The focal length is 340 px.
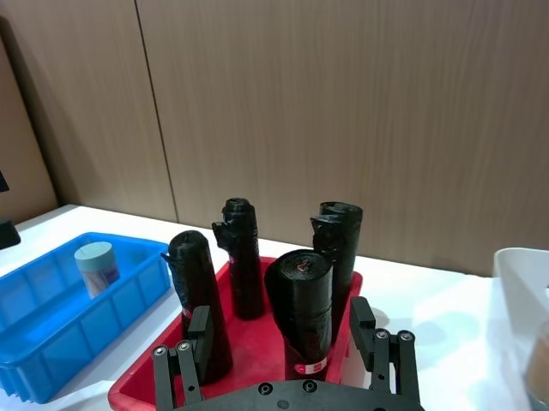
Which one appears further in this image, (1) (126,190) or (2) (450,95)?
(1) (126,190)

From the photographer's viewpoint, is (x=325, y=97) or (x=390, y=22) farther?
(x=325, y=97)

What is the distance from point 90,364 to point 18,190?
616 mm

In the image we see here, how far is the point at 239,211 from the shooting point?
1.282 feet

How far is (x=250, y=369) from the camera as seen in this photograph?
1.202 ft

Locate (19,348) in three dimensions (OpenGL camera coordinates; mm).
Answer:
(-321, -180, -424)

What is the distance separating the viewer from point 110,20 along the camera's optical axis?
61.8 centimetres

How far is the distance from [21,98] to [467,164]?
0.948m

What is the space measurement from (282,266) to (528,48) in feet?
1.210

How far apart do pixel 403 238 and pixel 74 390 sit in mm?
475

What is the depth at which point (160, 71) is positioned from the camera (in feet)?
2.012

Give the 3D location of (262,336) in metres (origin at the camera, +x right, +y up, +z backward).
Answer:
(-0.013, -0.159, -0.409)

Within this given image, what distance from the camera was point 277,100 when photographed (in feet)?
1.749

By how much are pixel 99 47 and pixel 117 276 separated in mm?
458

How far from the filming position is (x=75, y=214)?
0.838m

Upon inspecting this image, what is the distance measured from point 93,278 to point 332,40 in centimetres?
46.6

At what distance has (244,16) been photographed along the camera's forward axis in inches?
19.98

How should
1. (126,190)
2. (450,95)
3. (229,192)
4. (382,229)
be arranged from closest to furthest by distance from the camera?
(450,95) < (382,229) < (229,192) < (126,190)

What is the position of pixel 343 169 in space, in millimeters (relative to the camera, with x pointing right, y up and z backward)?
(110, 58, -527)

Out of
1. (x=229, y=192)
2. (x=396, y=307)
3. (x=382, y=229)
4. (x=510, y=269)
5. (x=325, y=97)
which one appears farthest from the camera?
(x=229, y=192)

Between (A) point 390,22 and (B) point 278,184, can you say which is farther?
(B) point 278,184

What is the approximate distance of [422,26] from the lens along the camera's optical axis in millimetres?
408

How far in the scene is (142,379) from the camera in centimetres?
29.7
